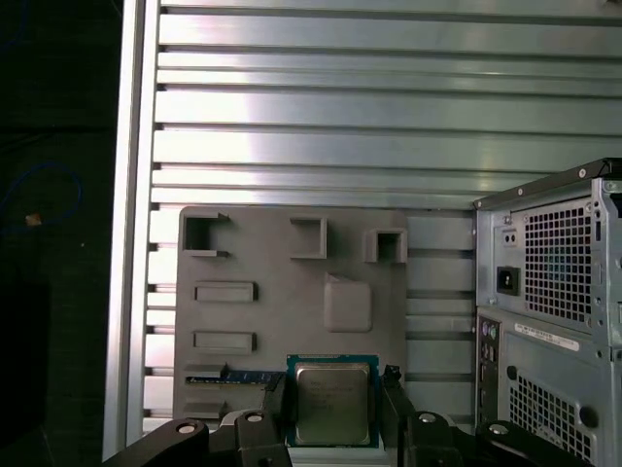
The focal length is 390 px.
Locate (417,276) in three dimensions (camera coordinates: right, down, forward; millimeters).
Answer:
(105, 37, 375)

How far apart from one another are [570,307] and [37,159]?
148.3 cm

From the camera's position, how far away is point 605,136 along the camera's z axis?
14.97 inches

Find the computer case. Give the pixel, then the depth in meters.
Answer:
[554,292], 0.270 meters

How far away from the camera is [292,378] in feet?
0.51

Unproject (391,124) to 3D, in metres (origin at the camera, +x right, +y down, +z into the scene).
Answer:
(0.081, -0.114, 0.382)

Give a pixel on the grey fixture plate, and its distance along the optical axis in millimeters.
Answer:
[282,322], 365 millimeters

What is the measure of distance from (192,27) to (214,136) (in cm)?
11.5

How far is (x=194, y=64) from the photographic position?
0.39 meters

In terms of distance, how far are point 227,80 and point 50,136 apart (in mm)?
1166

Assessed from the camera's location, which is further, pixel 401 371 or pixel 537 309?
pixel 401 371

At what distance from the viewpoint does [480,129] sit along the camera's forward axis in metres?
0.38

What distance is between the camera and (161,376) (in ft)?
1.22

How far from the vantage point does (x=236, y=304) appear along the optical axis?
1.200ft

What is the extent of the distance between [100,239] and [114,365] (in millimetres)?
991

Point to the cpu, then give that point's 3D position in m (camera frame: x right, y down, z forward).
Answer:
(332, 404), at (0.009, 0.065, 0.152)

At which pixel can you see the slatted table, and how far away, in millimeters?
(292, 118), 382 millimeters

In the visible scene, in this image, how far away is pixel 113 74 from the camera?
125.2 cm

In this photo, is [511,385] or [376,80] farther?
[376,80]

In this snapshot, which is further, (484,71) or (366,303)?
(484,71)

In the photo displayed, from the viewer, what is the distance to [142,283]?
0.37 m
